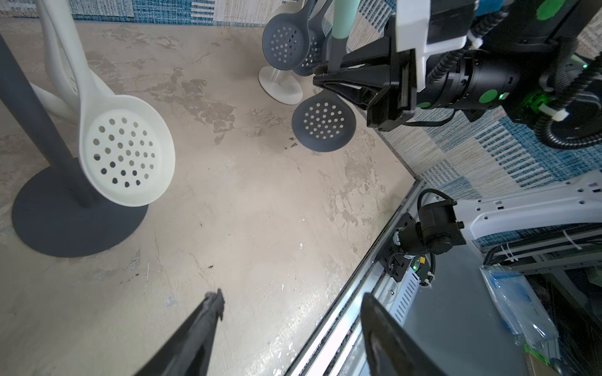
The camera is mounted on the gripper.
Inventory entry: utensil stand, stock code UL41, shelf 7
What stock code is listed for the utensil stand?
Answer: UL41
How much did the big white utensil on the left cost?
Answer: The photo can't tell us its price.
What's the 3D distance point (74, 361) to point (513, 198)? Tell me briefly.
Answer: That's roughly 66.5cm.
Give me the difference in range between the point at (280, 86) and point (228, 298), the first being farther. Tell me briefly.
Answer: Something like 27.6cm.
distance camera point (187, 35)
Tell me briefly.
Answer: I'd estimate 52.0cm.
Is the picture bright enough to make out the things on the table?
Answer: Yes, the light is good enough to see the tabletop and utensils clearly.
need distance point (474, 29) to the point at (280, 86)
Tell me briefly.
Answer: It's about 48.9cm.
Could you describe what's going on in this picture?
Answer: A worn, pale tabletop holds kitchen utensils hanging from stands, including a large white perforated skimmer on the left and dark grey ones at the top. A black robotic gripper reaches in from the upper right near a dark skimmer, and another white and black robot arm is visible on the right. Two dark gripper fingers poke in at the bottom edge.
